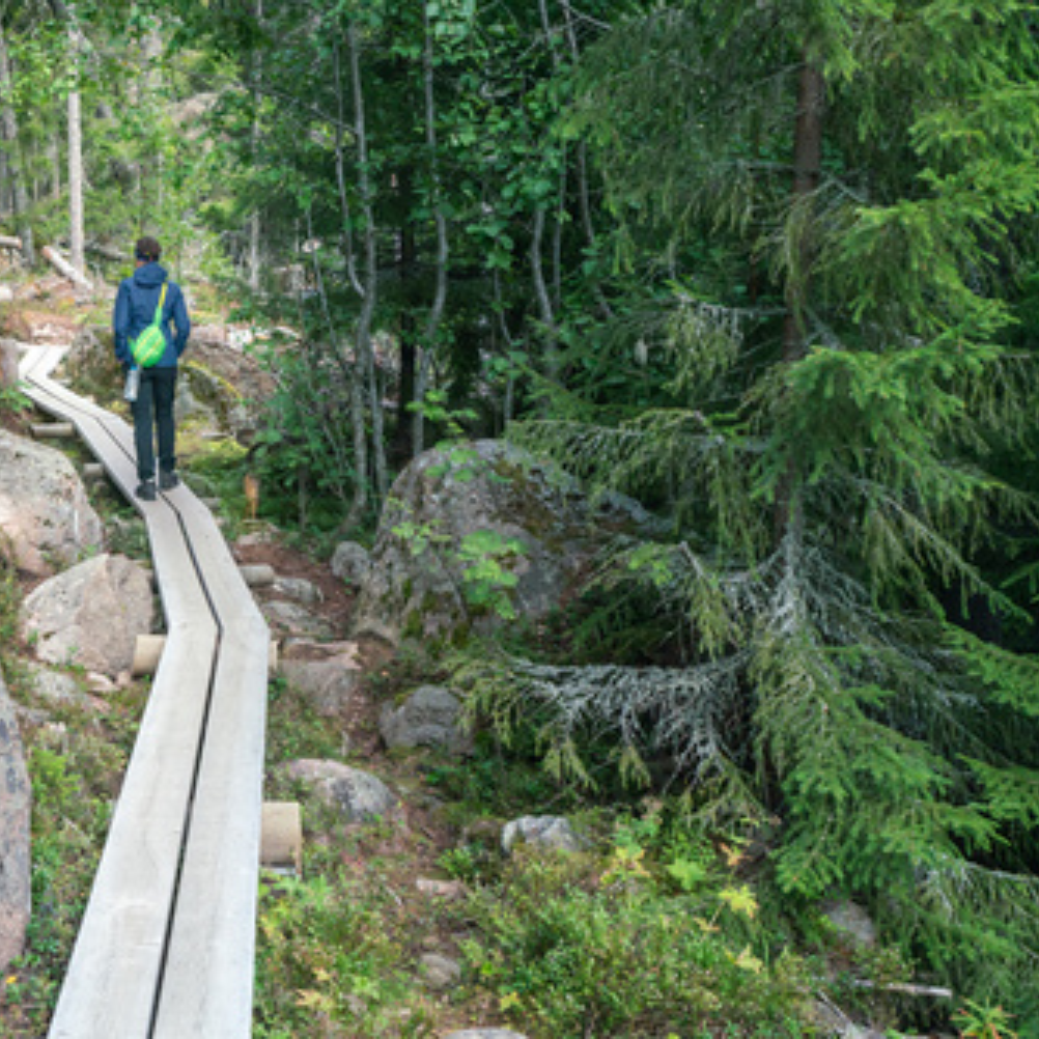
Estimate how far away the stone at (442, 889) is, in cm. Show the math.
Endpoints: (414, 885), (463, 890)
Actual size ≈ 33.7 cm
Apparent size = √((463 - 414)² + (890 - 885)²) = 49 px
Focal length ≈ 930 px
Depth = focal length · actual size / apparent size = 930 · 33.7 / 49 = 639.6 cm
